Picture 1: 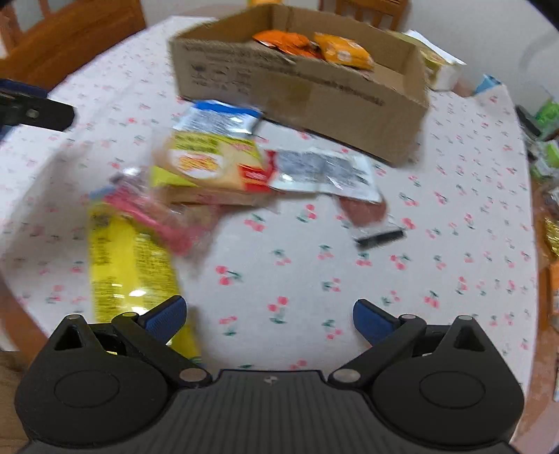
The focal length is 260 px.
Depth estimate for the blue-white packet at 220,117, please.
Looks like 229 mm.
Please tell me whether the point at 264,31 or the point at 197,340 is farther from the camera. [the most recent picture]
That would be the point at 264,31.
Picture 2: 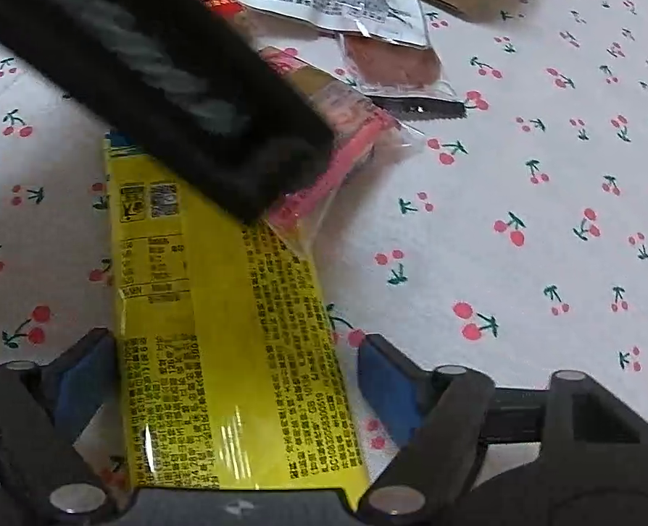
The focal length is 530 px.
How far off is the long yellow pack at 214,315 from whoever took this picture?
Depth: 137 mm.
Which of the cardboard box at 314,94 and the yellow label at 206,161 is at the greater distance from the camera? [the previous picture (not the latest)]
Probably the cardboard box.
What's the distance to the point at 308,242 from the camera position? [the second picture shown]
Its depth is about 163 mm.
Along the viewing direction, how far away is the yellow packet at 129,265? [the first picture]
About 157 mm.
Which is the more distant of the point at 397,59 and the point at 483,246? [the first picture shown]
The point at 397,59, by depth.
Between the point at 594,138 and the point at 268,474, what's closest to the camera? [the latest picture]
The point at 268,474 is the nearer one.
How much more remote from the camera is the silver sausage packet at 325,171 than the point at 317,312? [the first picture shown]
Estimated 30 mm.
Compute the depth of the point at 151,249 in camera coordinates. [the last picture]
About 145 mm.
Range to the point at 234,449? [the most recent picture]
Roughly 123 mm.
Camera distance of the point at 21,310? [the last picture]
It's roughly 154 mm from the lens.
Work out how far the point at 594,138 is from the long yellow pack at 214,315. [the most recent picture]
Around 200 mm, point to point.
